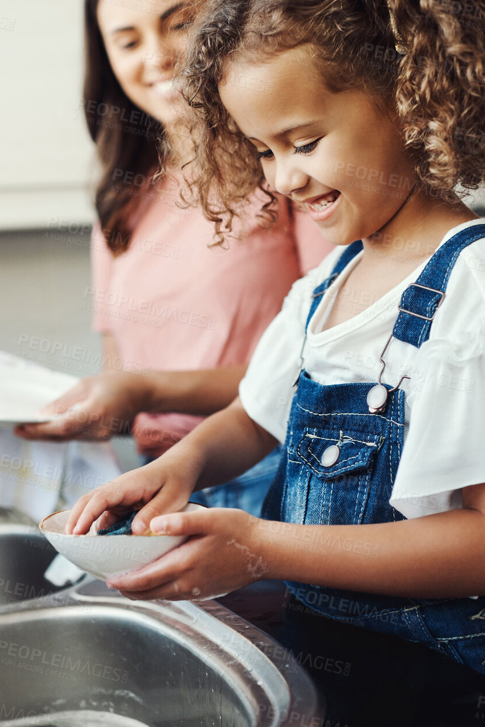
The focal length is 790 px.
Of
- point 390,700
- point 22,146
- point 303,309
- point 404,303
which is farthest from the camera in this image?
point 22,146

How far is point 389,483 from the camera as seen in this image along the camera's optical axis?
0.77 meters

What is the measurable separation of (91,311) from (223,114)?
153cm

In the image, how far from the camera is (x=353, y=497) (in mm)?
807

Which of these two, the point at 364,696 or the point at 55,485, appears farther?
the point at 55,485

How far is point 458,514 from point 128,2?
3.91ft

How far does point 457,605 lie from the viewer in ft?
2.48

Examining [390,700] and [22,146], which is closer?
[390,700]

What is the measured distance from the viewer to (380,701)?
611 mm

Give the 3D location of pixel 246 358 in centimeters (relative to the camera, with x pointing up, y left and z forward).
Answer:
(1, -1, 155)

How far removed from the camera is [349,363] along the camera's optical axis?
84 centimetres

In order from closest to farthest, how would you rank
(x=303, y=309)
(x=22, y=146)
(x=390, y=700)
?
1. (x=390, y=700)
2. (x=303, y=309)
3. (x=22, y=146)

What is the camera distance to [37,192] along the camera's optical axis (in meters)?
1.98

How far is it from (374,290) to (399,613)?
338 mm

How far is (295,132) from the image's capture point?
75 centimetres

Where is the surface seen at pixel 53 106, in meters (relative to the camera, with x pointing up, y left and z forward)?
(0.64, 0.47, 1.94)

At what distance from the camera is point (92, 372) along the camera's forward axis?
8.04 ft

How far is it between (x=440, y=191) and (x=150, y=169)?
1.00m

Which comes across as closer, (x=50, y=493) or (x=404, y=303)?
(x=404, y=303)

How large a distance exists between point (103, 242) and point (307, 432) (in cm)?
103

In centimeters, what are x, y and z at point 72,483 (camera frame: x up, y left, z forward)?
(-20, 28, 130)

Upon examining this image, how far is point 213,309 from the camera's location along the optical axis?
1.54 metres

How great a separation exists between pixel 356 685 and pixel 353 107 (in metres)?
0.52
